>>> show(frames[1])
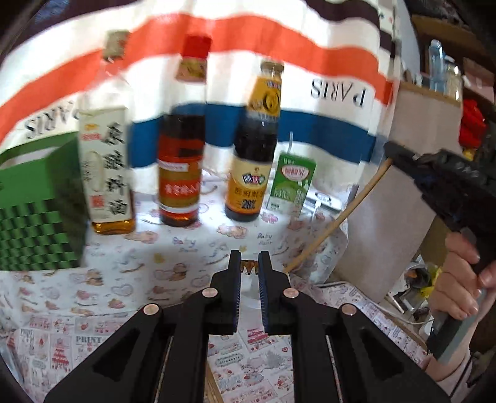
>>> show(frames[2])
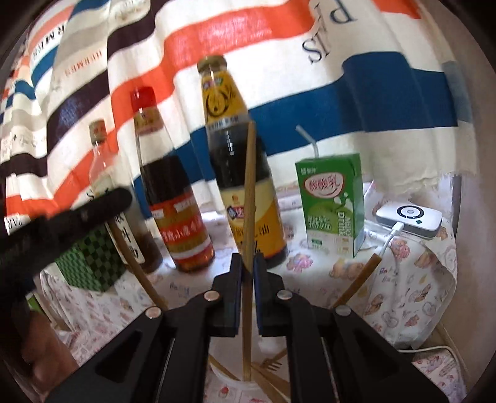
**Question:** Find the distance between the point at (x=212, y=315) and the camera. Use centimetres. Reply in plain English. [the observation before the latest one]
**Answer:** Its depth is about 6.9 cm.

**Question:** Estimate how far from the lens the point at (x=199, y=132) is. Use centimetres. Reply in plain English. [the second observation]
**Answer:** Close to 20.2 cm.

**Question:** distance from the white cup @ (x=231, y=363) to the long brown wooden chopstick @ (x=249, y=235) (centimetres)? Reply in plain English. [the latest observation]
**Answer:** Close to 14.3 cm.

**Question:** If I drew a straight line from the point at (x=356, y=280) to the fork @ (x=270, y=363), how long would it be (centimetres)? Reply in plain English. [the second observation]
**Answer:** The distance is about 11.4 cm.

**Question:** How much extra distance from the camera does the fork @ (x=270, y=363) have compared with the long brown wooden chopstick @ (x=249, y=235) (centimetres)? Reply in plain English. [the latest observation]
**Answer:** 2.3 cm farther.

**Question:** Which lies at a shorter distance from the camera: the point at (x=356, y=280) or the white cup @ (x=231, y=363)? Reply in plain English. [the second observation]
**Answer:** That's the point at (x=356, y=280).

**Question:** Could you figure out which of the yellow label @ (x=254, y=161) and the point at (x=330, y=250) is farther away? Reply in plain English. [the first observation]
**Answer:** The point at (x=330, y=250) is further away.

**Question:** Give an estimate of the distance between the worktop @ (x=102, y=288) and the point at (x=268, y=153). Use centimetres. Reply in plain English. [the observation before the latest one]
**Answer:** approx 31.3 cm

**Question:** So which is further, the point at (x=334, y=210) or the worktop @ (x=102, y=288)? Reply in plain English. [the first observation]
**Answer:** The point at (x=334, y=210) is the farther one.

